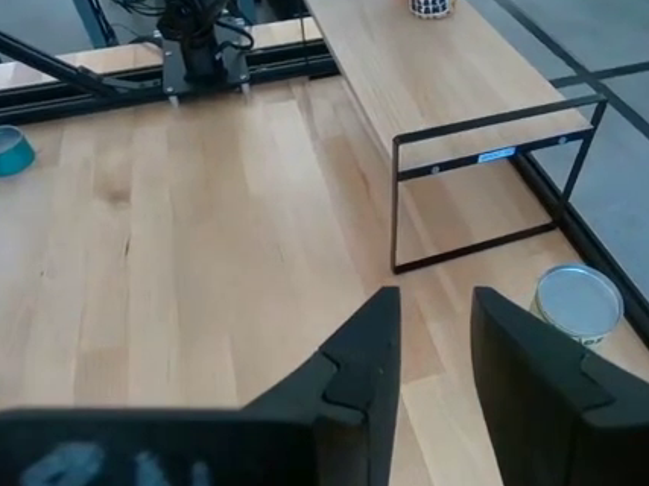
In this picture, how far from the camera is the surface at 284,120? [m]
Roughly 0.715 m.

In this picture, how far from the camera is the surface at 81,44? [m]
Roughly 2.460 m.

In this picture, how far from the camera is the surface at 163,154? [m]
Roughly 0.689 m.

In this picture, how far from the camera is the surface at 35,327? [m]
Roughly 0.529 m.

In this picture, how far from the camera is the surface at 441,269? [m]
Roughly 0.521 m.

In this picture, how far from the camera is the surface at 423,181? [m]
Roughly 0.610 m.

